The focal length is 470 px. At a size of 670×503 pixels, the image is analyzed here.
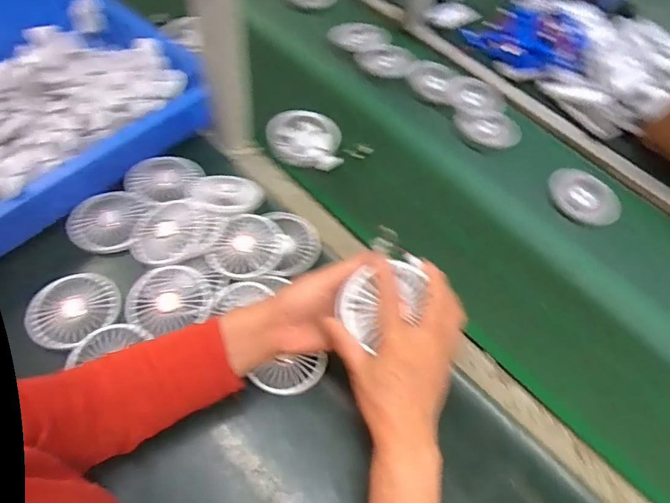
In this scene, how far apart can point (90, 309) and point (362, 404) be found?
0.330 m

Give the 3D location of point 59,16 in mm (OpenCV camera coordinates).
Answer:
(-403, -345, 689)

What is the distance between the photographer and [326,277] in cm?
43.8

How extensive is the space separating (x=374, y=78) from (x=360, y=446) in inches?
24.15

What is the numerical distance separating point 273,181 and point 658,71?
663 mm

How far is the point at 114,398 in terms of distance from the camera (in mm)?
416

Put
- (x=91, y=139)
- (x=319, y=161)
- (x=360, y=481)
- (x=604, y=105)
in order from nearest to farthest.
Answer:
(x=360, y=481), (x=91, y=139), (x=319, y=161), (x=604, y=105)

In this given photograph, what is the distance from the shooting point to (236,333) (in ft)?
1.435

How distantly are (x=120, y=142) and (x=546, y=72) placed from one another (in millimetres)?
700

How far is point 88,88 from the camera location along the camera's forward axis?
23.74 inches

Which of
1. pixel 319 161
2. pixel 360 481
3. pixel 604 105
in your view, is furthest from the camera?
pixel 604 105

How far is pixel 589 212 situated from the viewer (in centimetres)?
69.0

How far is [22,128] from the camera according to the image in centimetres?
56.5

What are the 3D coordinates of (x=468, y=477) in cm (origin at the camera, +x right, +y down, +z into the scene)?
(13.2, 22.3, 46.6)

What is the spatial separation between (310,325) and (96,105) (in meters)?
0.403

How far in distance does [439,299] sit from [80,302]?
395mm

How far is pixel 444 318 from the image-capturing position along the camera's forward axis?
423 millimetres

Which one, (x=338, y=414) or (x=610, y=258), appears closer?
(x=338, y=414)

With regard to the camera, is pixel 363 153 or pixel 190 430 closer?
pixel 190 430

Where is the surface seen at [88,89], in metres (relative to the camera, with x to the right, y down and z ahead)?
(-0.317, -0.208, 0.603)

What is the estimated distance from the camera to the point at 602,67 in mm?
803

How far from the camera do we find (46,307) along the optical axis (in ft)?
1.672

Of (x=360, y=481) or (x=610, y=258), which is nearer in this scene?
(x=360, y=481)
